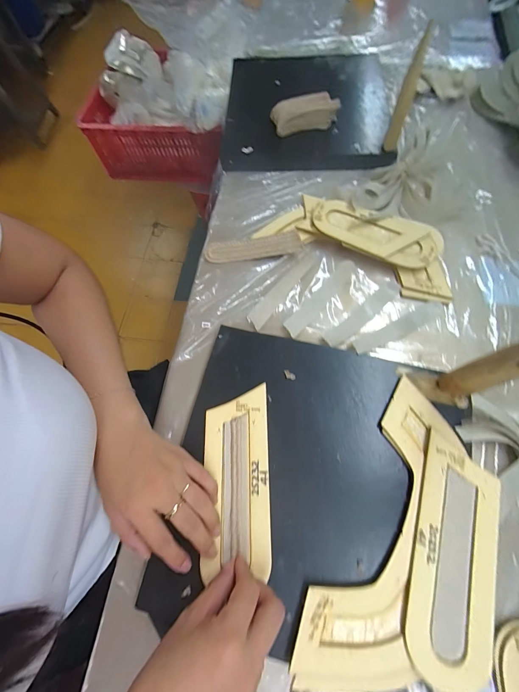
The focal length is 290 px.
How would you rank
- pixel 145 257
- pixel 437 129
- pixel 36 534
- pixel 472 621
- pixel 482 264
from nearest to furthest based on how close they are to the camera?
pixel 36 534 < pixel 472 621 < pixel 482 264 < pixel 437 129 < pixel 145 257

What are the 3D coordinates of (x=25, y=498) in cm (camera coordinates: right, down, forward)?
(-14.8, 9.6, 18.4)

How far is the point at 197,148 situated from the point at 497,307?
89.4 cm

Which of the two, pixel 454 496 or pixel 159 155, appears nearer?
pixel 454 496

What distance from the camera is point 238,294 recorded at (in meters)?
0.42

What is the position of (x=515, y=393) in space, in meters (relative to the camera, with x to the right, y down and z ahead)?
(0.299, 0.055, 0.341)

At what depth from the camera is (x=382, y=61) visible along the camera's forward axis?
24.09 inches

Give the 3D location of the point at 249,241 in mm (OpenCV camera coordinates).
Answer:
(-15, -158, 444)

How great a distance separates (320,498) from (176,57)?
116.2 centimetres

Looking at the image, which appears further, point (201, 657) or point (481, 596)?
point (481, 596)

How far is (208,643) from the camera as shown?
0.666ft

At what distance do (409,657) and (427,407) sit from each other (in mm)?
218

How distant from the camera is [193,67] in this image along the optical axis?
775mm

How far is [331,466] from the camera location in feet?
1.02

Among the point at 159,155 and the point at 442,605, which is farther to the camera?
the point at 159,155

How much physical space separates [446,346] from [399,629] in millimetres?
296

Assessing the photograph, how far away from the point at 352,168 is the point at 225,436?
1.556 ft

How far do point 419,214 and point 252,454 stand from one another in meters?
0.43

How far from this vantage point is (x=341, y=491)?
0.30 metres

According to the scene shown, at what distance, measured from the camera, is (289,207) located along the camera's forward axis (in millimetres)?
475

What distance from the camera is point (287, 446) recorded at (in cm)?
32.2

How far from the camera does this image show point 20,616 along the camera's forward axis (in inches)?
6.60

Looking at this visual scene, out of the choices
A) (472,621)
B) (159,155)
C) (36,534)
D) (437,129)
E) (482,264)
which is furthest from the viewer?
(159,155)
